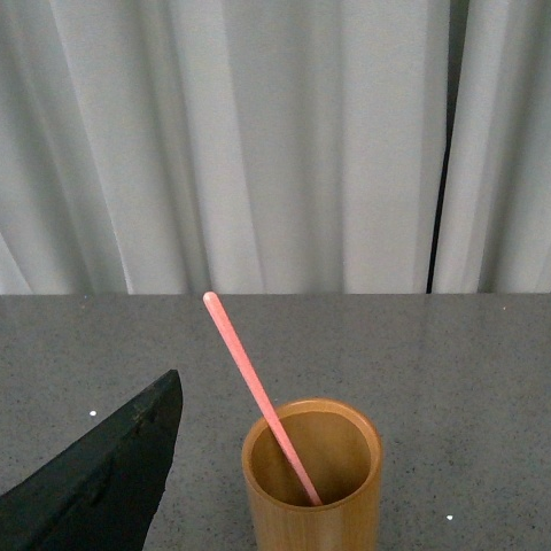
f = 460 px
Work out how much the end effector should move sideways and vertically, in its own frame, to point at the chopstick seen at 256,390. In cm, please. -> left 4.9 cm, down 12.7 cm
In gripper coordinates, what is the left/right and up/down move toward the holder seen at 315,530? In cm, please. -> left 1.3 cm, down 16.6 cm
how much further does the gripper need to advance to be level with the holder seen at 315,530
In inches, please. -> 2.6 in
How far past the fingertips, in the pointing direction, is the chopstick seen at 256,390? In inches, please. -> 5.2 in
